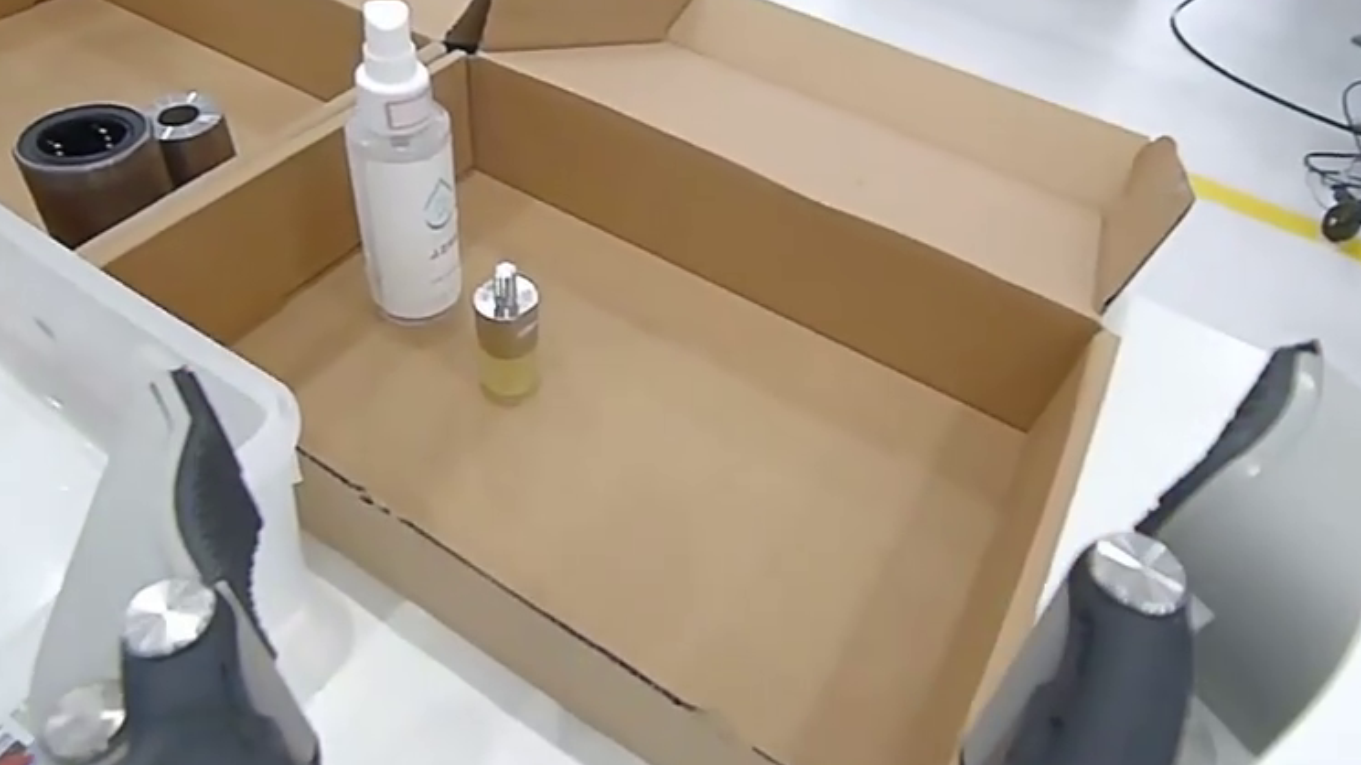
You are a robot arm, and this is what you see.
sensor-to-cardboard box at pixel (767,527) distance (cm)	33.7
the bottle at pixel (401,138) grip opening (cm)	3.8
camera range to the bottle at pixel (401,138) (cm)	32.4
